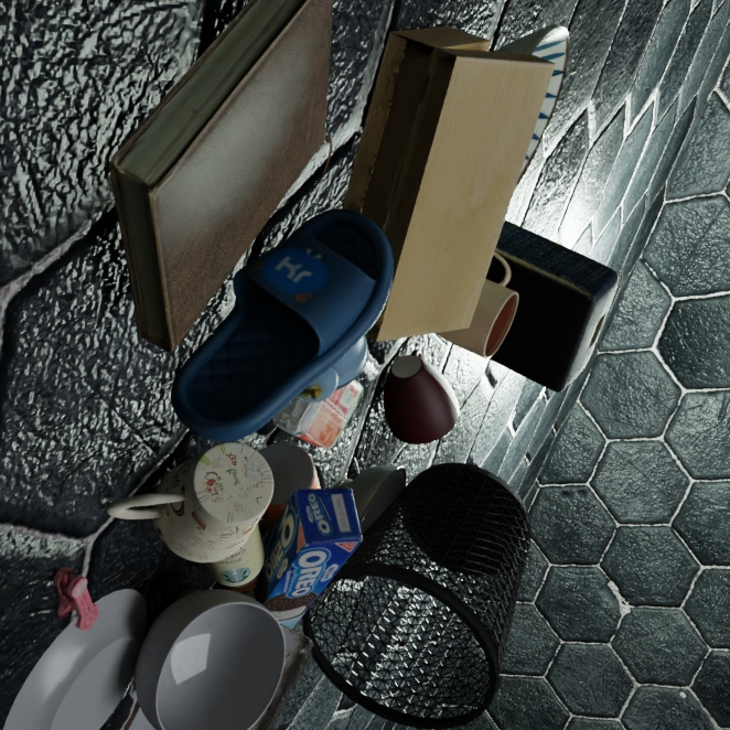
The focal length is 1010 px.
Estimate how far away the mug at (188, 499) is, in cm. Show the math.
Opposite edges: (116, 519), (245, 443)
True span ≈ 11.0 cm
Span in pixels = sqrt((245 - 116)^2 + (519 - 443)^2) = 150 px
Distance = focal length * true span / span in pixels = 1010 * 11.0 / 150 = 74.1 cm
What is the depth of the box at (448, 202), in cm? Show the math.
Opposite edges: (474, 35), (376, 340)
True span ≈ 27.3 cm
Span in pixels = sqrt((474 - 376)^2 + (340 - 35)^2) = 320 px
Distance = focal length * true span / span in pixels = 1010 * 27.3 / 320 = 86.2 cm
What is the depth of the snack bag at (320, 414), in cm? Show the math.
Opposite edges: (356, 379), (313, 446)
True span ≈ 7.6 cm
Span in pixels = sqrt((356 - 313)^2 + (446 - 379)^2) = 80 px
Distance = focal length * true span / span in pixels = 1010 * 7.6 / 80 = 96.0 cm
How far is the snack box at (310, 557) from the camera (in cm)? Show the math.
Opposite edges: (351, 489), (264, 605)
True span ≈ 13.7 cm
Span in pixels = sqrt((351 - 264)^2 + (605 - 489)^2) = 145 px
Distance = focal length * true span / span in pixels = 1010 * 13.7 / 145 = 95.4 cm
